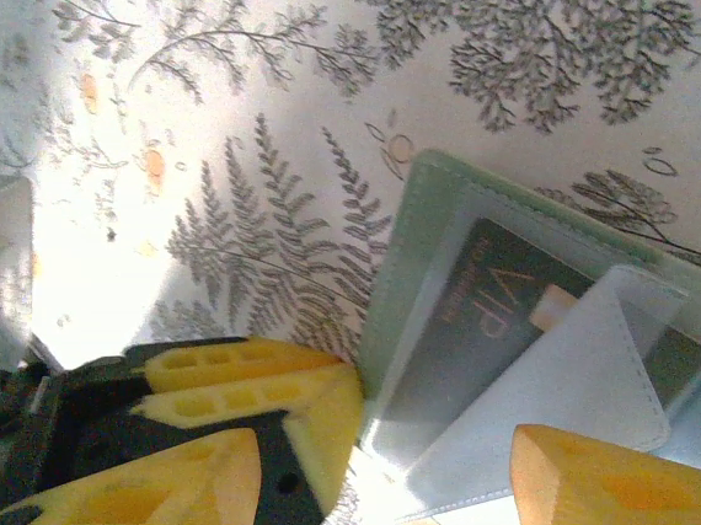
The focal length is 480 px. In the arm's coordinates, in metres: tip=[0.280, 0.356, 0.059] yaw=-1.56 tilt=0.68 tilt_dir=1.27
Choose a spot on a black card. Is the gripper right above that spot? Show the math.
Black card: pixel (508, 292)
Going straight down, the gripper lands at: (472, 378)
Offset right in the image: about 0.008 m
Offset up in the image: about 0.024 m
Image right, in the arm's axes = (cos(yaw), sin(yaw)) = (cos(-1.56), sin(-1.56)) = (0.011, -1.000)
Image up, in the arm's axes = (-sin(yaw), cos(yaw)) = (1.000, 0.011)
Move = offset right * image right + offset up * image up = 0.008 * (0.011, -1.000) + 0.024 * (1.000, 0.011) = (0.024, -0.008) m
Goal = tip + move = (0.280, 0.356) + (0.024, -0.008) = (0.304, 0.348) m
Length of the move = sqrt(0.024^2 + (-0.008)^2) = 0.025 m
Lined up (within 0.02 m)? 0.025 >= 0.02, so no
